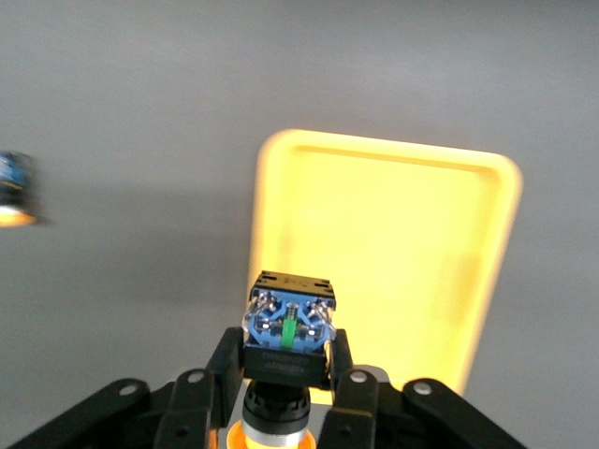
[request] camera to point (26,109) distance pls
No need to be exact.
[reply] Around 0.39 metres
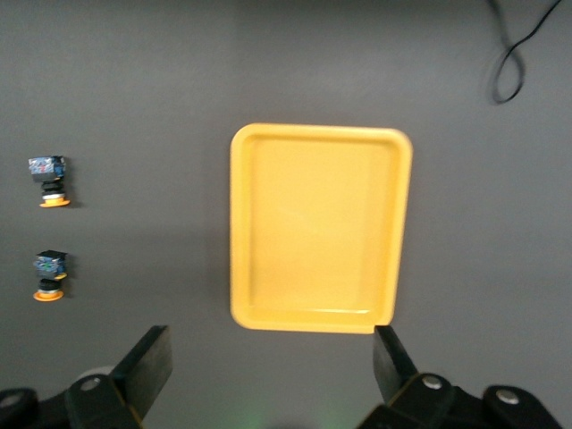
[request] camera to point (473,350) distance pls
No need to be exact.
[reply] Around 0.61 metres
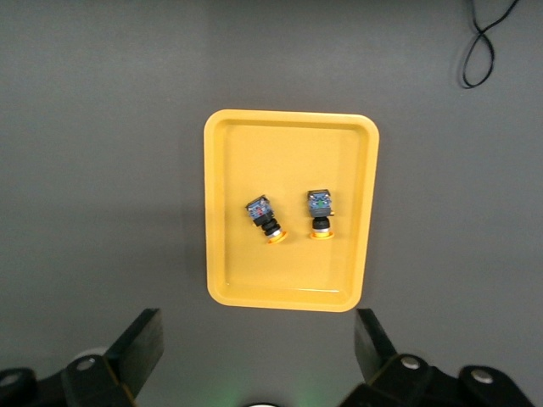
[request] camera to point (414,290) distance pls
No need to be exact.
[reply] Around 0.58 metres
